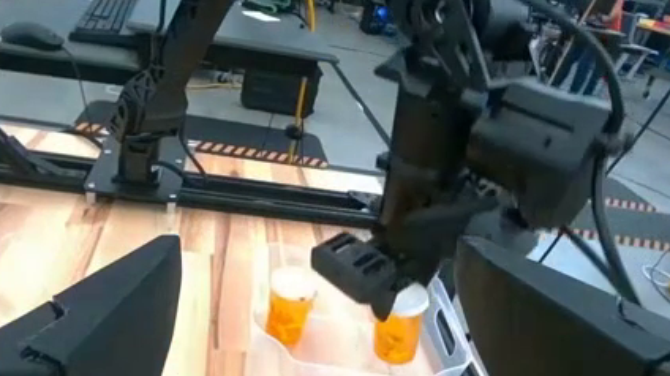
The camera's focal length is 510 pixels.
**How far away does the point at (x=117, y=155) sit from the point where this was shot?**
Approximately 72.0 cm

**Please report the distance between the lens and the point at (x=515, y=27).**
Approximately 33.4 cm

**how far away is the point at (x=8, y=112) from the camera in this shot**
Approximately 254.5 cm

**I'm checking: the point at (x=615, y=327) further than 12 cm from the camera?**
No

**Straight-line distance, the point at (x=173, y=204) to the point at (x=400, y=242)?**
Approximately 39.6 cm

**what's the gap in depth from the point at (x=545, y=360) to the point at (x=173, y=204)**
Approximately 59.8 cm

